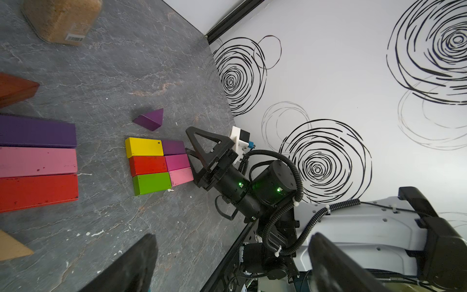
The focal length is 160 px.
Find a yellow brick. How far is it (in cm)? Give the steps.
Pixel: (140, 147)
Edge pixels: (125, 148), (161, 145)
Span in the image = √((161 − 125)² + (148 − 145)²) = 36 px
Physical span ≈ 6.1 cm
Depth = focal length × physical span ÷ span in the image = 160 × 6.1 ÷ 36 = 27.1 cm
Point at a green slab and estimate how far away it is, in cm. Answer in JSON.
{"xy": [148, 184], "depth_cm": 27.2}
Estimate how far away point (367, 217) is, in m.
0.260
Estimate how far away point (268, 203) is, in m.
0.290
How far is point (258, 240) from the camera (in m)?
0.519
